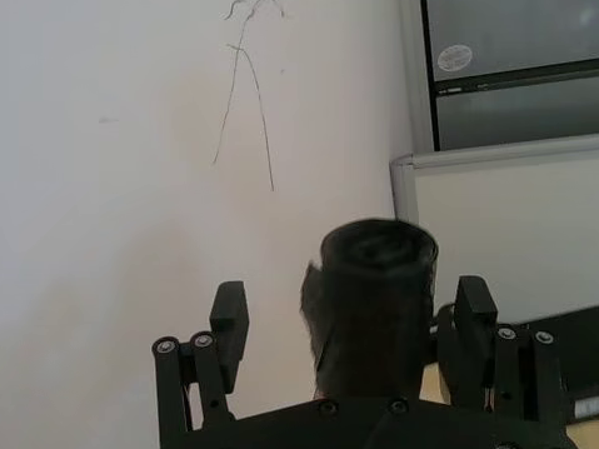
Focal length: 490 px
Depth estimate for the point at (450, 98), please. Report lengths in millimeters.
1253 mm from the camera.
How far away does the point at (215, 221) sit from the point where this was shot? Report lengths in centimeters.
Somewhere near 32.1 cm.
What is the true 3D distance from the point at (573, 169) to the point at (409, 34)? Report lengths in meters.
They're about 0.517 m apart.
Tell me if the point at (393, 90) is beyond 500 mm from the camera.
yes
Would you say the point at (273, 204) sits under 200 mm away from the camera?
no
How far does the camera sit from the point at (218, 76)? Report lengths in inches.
12.8 in, roughly.
